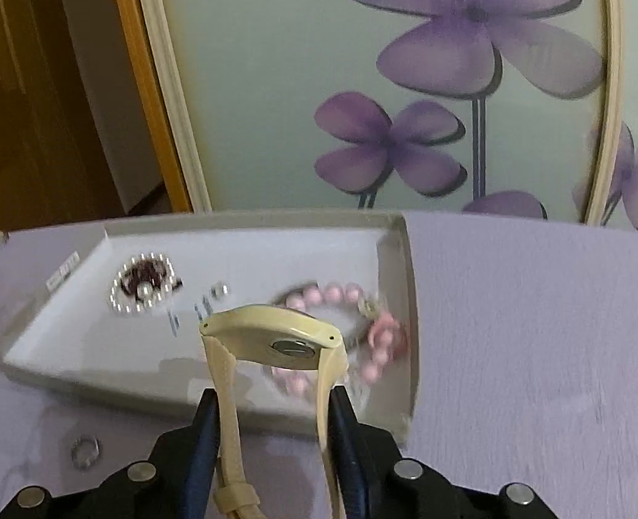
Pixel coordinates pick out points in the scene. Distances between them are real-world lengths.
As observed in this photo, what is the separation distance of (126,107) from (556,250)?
2.320m

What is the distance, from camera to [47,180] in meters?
1.302

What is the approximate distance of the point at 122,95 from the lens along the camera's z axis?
189.3cm

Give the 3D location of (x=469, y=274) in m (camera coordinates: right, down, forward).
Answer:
(0.117, 0.009, 0.277)

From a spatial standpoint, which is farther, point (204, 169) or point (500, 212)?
point (204, 169)

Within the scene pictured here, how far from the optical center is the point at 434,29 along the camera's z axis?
522 millimetres

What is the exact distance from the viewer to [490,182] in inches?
25.98

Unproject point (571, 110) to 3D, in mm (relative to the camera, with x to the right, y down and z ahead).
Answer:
(467, -282, 542)

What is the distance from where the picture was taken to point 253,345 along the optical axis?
0.381 feet

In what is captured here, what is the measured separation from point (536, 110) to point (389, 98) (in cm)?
27.0

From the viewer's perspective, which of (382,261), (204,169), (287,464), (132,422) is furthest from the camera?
(204,169)

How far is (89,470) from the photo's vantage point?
159mm

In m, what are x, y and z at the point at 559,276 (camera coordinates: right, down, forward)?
(0.199, 0.008, 0.268)

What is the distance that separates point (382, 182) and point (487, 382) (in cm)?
55.2

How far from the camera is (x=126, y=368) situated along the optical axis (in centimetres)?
22.2

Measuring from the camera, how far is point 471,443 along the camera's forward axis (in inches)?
6.53

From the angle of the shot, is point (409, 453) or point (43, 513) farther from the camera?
point (409, 453)

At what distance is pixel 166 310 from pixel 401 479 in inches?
9.37

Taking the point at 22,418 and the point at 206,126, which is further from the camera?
the point at 206,126

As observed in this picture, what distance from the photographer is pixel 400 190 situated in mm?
707

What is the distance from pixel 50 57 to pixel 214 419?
1885 mm

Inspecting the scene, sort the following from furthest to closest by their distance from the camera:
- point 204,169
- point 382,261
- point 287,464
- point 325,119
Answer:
point 204,169
point 325,119
point 382,261
point 287,464

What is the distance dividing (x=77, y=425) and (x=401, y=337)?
206 mm
